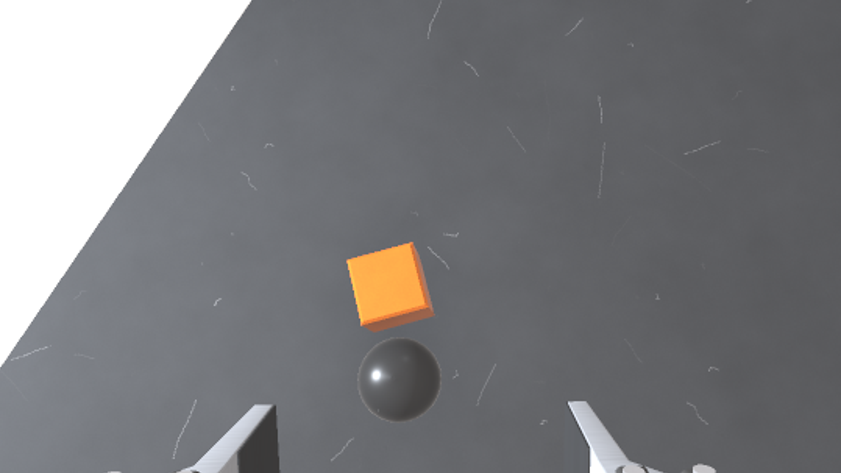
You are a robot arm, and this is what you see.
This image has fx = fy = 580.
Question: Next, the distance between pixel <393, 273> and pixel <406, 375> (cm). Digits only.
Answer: 4.9

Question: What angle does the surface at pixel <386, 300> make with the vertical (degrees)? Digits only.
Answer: 90

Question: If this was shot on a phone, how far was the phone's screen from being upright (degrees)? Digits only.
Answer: 73

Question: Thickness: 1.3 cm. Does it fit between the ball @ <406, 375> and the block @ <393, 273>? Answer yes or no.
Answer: no

